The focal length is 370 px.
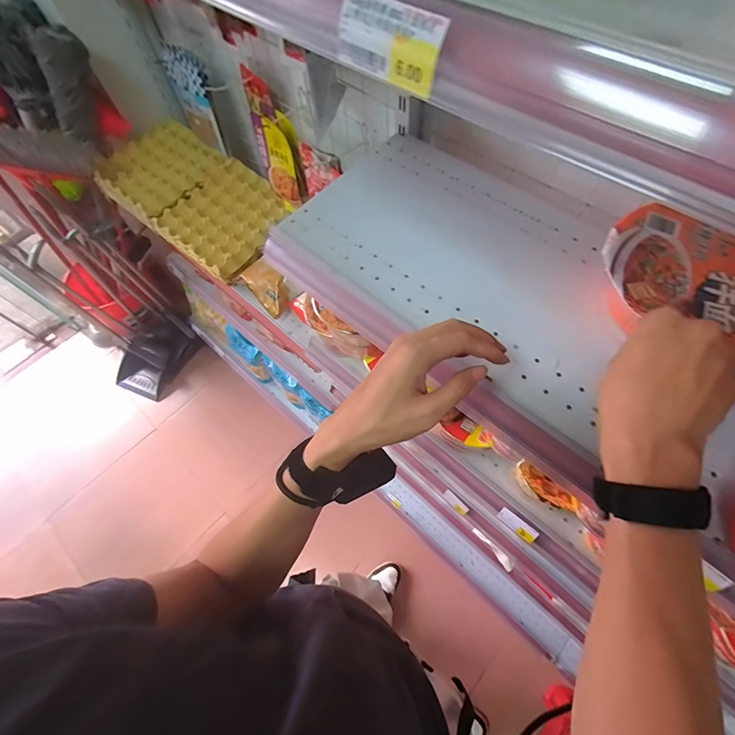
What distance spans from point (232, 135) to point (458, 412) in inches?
38.52

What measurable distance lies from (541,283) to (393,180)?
243 mm

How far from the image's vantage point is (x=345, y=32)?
18.6 centimetres

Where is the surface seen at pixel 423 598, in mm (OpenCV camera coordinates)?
(185, 762, 1229)

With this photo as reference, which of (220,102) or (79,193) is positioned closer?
(220,102)

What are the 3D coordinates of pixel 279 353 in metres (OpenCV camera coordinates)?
(-0.275, -0.043, 1.170)

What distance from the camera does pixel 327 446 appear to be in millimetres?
313

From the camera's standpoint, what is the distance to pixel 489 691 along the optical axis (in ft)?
3.59

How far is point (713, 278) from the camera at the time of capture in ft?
1.14

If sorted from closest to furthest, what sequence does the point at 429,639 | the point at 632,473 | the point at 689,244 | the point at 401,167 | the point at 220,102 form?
1. the point at 632,473
2. the point at 689,244
3. the point at 401,167
4. the point at 220,102
5. the point at 429,639

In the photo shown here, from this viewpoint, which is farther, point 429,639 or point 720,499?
point 429,639

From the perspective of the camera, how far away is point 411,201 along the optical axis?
49.4 centimetres

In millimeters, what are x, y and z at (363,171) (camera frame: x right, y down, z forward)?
(-5, -276, 527)

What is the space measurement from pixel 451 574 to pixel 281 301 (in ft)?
3.39

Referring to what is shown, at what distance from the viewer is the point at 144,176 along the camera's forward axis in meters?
0.97

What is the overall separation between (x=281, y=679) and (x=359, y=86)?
2.579 feet

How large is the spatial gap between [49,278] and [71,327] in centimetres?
54.5

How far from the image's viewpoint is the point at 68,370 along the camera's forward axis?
1570 mm

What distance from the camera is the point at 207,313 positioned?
1.40 m

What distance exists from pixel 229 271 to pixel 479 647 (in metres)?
1.32

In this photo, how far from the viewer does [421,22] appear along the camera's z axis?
0.17 metres

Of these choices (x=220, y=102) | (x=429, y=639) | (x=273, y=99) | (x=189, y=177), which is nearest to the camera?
(x=273, y=99)

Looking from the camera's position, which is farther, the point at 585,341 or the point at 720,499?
the point at 585,341
